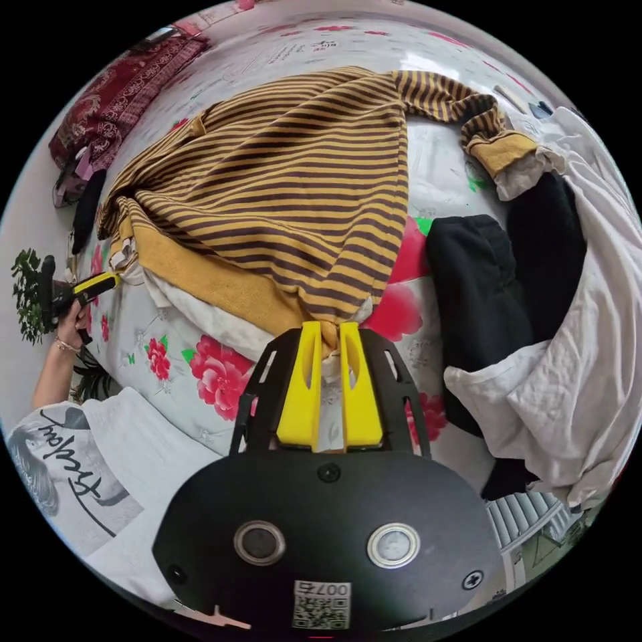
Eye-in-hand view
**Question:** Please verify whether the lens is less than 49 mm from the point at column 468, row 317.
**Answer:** No

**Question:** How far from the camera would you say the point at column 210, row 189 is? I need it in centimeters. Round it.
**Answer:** 17 cm

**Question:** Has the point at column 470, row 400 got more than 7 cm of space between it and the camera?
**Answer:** Yes

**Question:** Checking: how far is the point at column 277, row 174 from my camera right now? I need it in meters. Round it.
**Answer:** 0.15 m

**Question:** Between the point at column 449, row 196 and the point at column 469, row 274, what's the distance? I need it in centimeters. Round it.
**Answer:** 9 cm

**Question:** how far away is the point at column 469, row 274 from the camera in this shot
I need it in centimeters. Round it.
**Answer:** 12 cm

